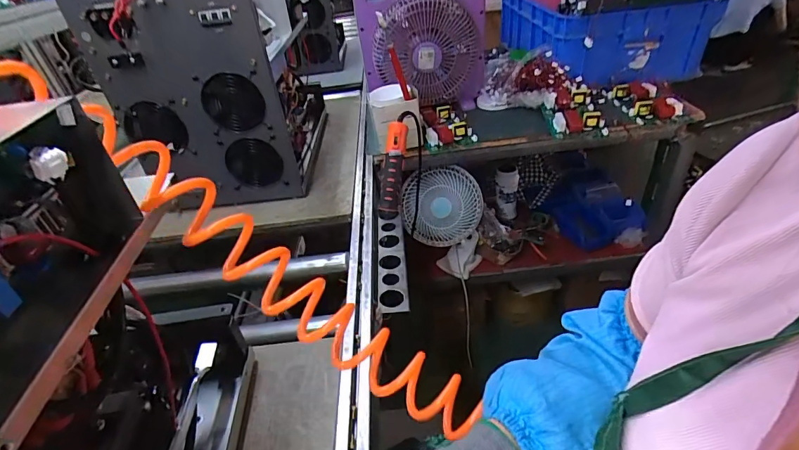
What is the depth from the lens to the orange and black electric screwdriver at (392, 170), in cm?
84.2
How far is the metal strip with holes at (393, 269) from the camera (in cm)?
75.3
